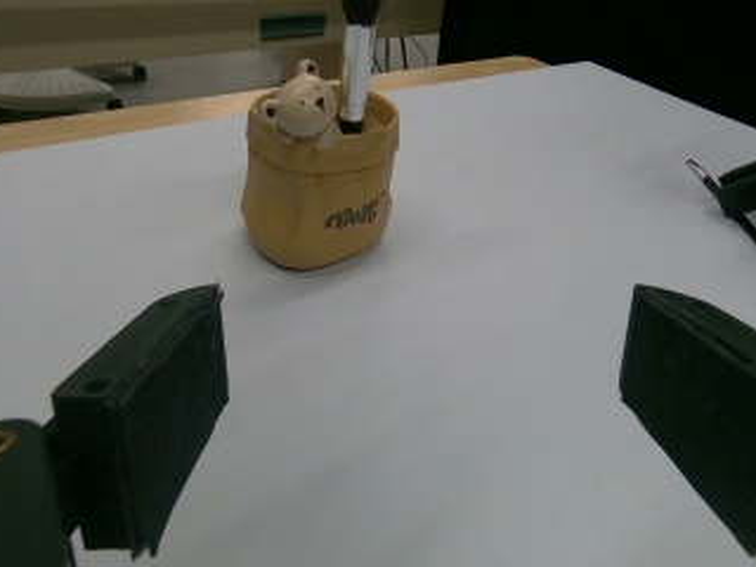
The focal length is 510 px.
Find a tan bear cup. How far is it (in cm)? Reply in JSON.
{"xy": [317, 194], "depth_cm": 25.4}
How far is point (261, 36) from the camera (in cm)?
148.2
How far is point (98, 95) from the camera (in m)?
1.68
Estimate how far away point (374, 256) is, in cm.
30.1
